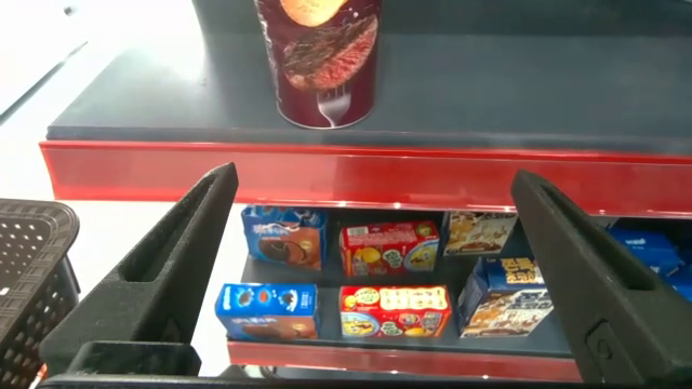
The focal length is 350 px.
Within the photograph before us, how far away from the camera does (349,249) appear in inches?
20.04

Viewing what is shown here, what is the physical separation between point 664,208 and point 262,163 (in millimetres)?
251

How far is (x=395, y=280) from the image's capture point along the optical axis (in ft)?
1.781

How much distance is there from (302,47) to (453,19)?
0.181 metres

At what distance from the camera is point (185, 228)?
9.3cm

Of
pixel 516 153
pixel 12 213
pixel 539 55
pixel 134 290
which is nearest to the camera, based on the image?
pixel 134 290

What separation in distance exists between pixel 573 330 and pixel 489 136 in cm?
14.1

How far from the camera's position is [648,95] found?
0.237m

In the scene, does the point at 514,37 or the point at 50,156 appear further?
the point at 514,37

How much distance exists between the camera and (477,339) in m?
0.482

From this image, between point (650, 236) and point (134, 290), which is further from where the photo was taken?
point (650, 236)

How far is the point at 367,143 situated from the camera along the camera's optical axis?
0.211 m

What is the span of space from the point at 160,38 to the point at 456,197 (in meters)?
0.275

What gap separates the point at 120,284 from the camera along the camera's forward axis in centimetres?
7.5

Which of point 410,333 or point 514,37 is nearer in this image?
point 514,37

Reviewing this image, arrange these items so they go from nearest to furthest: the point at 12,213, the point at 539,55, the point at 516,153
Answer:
the point at 516,153 → the point at 539,55 → the point at 12,213

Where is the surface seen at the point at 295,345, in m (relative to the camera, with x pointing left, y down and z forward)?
(0.067, 0.198, 0.472)

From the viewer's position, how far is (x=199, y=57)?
27.6 cm

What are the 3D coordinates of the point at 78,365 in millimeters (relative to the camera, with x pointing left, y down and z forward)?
(46, 29, 59)

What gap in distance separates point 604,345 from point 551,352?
48.8 centimetres

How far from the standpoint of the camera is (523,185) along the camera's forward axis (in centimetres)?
11.6

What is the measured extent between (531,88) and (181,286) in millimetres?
249

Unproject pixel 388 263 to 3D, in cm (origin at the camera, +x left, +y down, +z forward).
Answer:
(-6.5, 9.9, 53.4)
